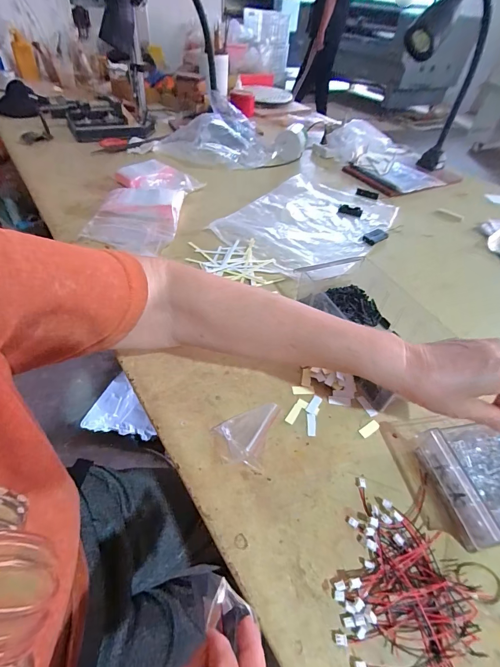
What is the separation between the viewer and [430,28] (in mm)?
678

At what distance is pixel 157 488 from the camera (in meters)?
0.508

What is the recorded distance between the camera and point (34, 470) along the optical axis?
0.236 m

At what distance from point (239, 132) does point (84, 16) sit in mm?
494

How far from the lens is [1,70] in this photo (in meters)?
1.278

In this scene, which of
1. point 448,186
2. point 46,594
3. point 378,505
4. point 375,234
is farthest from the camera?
point 448,186

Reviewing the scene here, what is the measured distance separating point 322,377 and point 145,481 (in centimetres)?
32.9

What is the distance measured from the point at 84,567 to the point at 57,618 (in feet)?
0.326

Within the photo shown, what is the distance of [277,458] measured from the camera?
1.133 feet

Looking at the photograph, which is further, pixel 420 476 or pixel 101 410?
pixel 101 410

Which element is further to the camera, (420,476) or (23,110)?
(23,110)

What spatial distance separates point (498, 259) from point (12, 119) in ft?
4.653

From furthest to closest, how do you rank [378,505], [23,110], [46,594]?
1. [23,110]
2. [378,505]
3. [46,594]

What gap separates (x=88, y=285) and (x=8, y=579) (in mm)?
218

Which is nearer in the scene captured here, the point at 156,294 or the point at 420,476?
the point at 156,294

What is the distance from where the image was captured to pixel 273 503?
0.314 m

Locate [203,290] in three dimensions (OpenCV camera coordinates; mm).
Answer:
(-43, -39, 292)

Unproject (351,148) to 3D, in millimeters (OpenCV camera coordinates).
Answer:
(315, -574, 988)

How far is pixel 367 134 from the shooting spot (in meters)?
0.990

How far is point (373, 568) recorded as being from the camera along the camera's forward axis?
0.918ft

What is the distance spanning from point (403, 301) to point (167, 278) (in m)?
0.362

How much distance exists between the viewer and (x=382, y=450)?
1.192 ft

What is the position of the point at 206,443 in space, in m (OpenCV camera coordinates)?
(-0.048, 0.121, 0.351)
